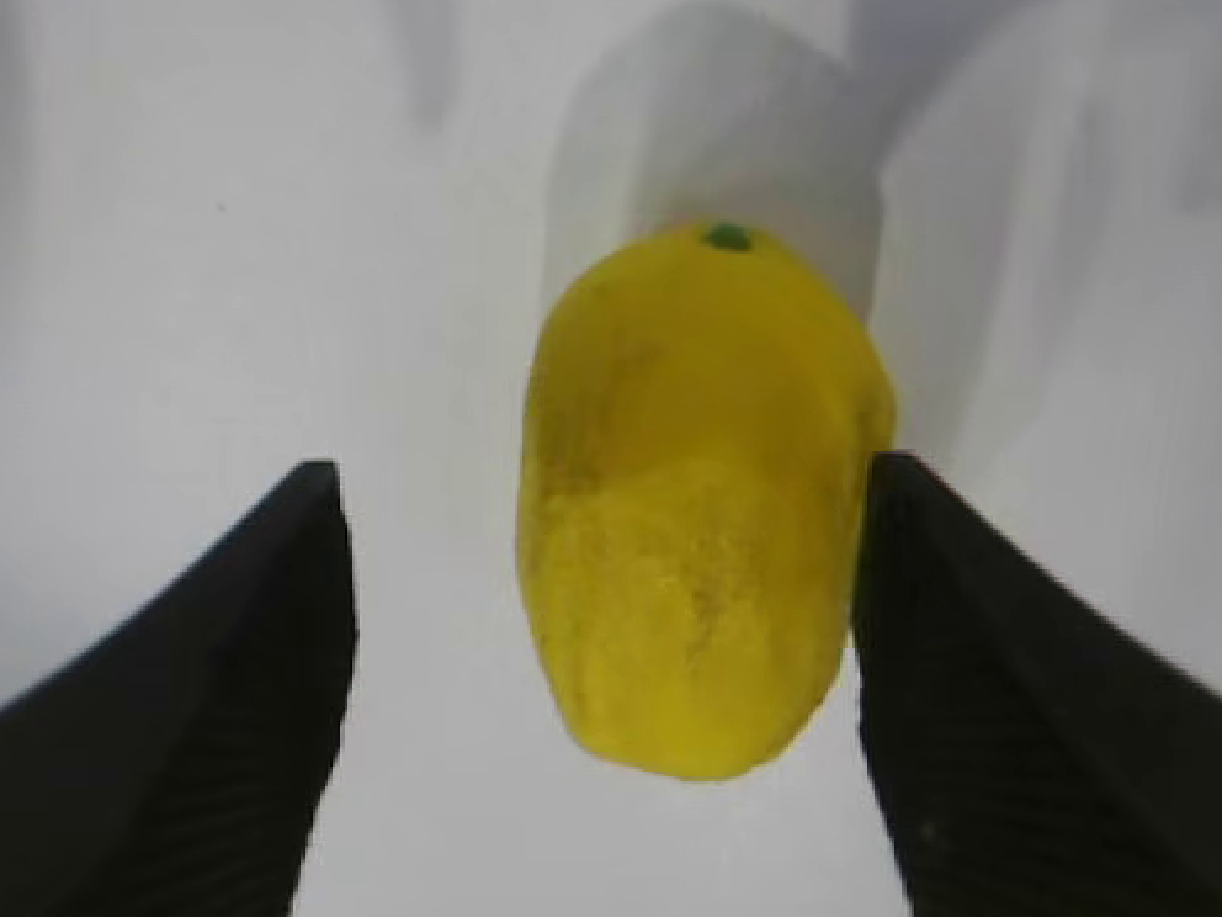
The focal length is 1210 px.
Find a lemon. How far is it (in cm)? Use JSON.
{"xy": [708, 407], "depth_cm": 12.7}
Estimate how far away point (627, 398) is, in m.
0.13
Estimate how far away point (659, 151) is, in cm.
16.3
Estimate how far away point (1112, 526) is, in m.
0.17
